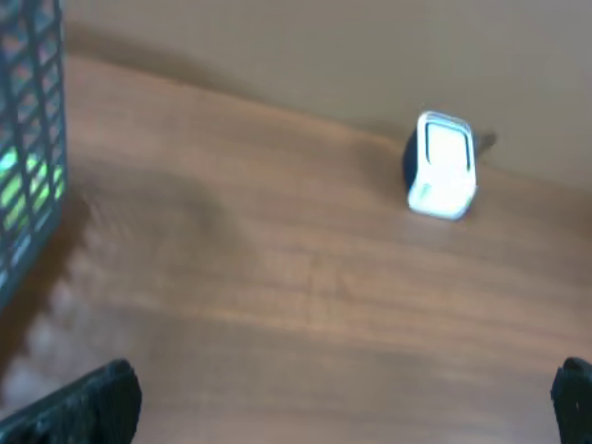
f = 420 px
[INFO] approach-axis distance from the gripper tips to the basket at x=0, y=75: 176 mm.
[INFO] left or right from the jaws to the basket: Left.
[INFO] vertical fingertip jog to the basket in wrist frame: 50 mm up.
